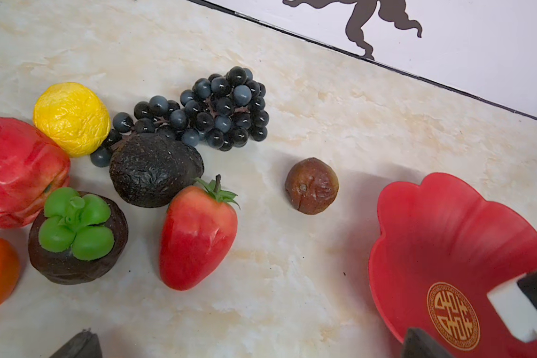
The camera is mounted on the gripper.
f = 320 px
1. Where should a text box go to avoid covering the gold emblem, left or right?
left
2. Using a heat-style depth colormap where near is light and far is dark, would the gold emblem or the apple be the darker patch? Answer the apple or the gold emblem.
the gold emblem
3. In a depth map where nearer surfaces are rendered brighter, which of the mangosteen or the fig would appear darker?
the fig
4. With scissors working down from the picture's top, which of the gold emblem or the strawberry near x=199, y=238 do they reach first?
the strawberry
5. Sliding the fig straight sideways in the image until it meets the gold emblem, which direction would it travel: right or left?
right
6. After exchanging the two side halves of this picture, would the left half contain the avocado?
no
